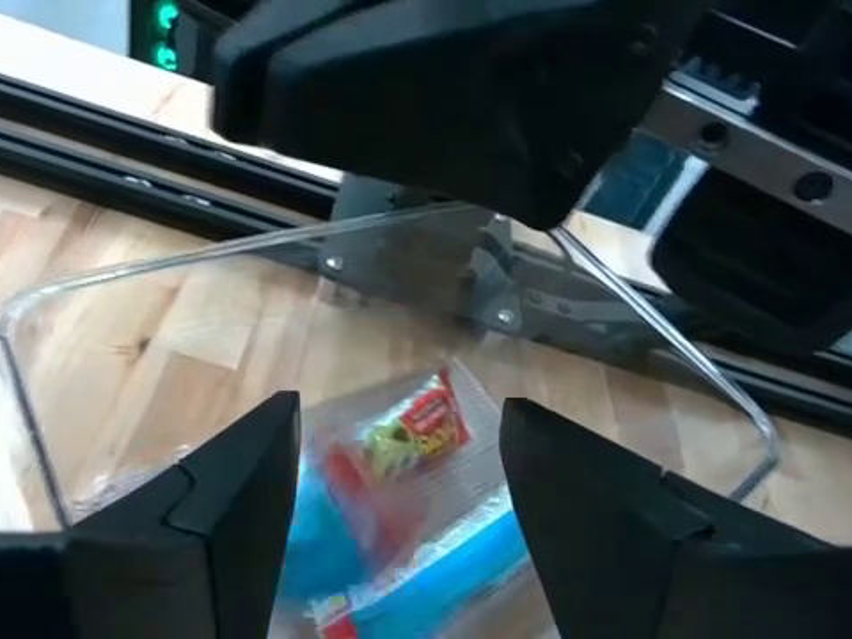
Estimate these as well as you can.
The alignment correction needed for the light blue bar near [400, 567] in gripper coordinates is 0.005 m right and 0.111 m down.
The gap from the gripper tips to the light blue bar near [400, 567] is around 0.138 m.
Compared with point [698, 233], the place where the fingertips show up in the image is lower.
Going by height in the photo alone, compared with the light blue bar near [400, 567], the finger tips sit higher.
